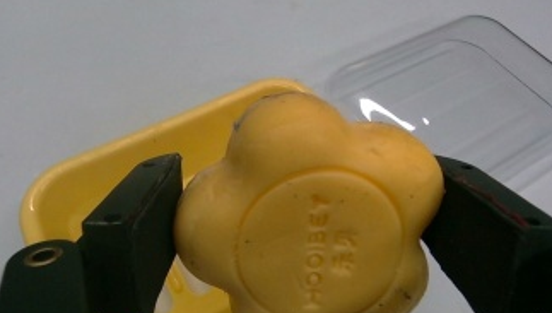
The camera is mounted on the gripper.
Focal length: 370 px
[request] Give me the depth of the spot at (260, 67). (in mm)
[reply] 225 mm
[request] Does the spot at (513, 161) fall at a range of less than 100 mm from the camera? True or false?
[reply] false
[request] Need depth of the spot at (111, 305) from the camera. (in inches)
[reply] 2.6 in
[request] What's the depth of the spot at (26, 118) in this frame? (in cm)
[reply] 19.1 cm
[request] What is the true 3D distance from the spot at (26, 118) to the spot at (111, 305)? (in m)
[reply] 0.168 m
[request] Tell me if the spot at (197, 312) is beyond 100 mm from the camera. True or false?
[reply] true
